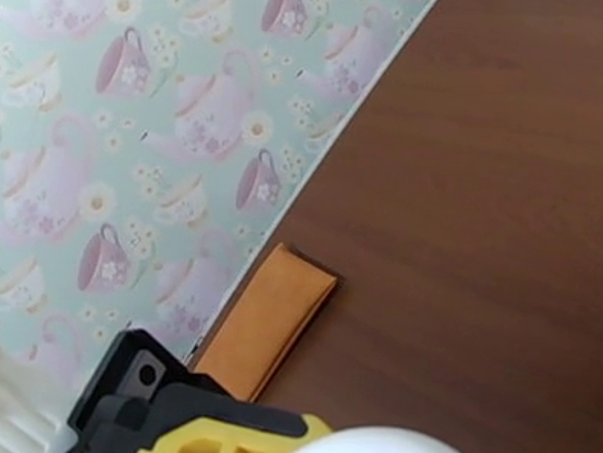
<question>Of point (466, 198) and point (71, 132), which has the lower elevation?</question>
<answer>point (466, 198)</answer>
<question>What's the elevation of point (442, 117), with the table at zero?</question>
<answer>0.0 cm</answer>
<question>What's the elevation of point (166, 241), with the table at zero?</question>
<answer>5.4 cm</answer>
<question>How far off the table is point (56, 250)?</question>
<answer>14.7 cm</answer>
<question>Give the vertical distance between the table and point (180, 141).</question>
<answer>10.4 cm</answer>
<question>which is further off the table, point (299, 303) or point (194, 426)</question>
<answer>point (194, 426)</answer>
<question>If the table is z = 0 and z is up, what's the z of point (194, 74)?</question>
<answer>13.6 cm</answer>
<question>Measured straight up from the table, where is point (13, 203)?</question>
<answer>21.0 cm</answer>
